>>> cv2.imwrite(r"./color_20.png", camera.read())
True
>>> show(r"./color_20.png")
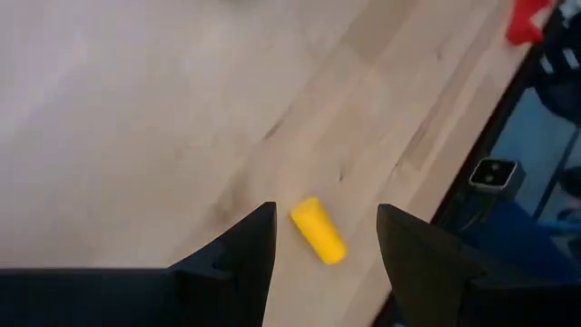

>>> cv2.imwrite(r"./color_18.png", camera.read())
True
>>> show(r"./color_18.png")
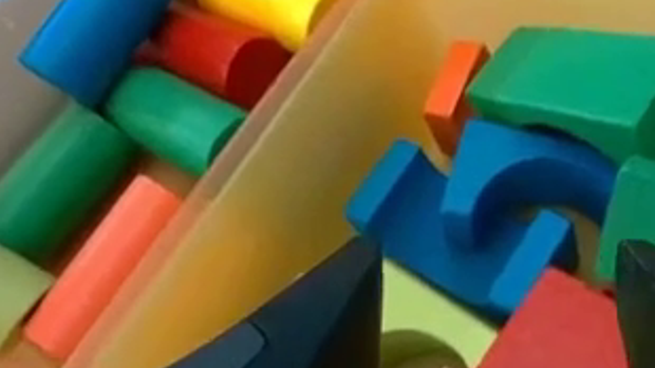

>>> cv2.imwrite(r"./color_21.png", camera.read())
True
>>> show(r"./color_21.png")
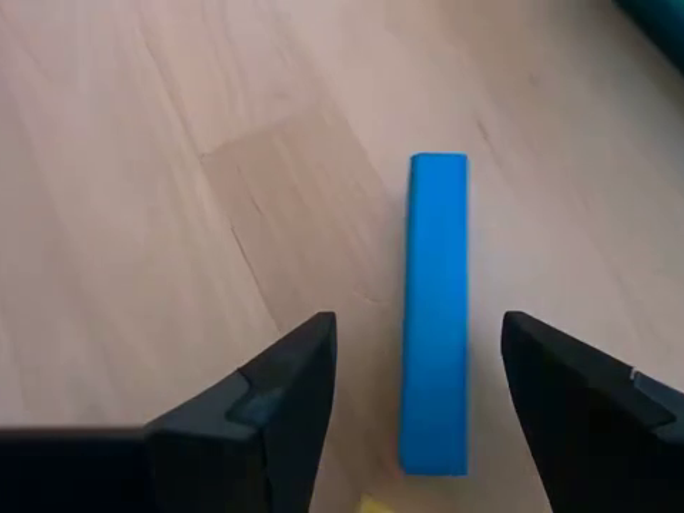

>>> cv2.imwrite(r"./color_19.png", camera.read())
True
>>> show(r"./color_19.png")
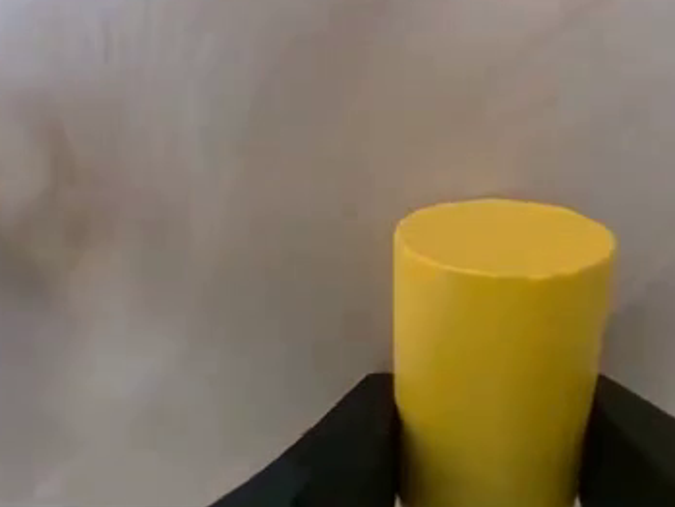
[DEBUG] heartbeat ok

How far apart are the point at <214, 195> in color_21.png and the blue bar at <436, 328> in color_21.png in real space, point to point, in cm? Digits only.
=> 8.2
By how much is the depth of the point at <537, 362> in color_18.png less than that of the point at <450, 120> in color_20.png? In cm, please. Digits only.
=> 22.6
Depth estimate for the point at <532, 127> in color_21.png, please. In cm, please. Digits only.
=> 14.0
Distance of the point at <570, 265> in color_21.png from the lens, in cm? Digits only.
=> 12.8
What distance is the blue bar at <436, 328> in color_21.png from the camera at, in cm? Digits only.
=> 10.3
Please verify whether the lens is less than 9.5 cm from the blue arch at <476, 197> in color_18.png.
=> No
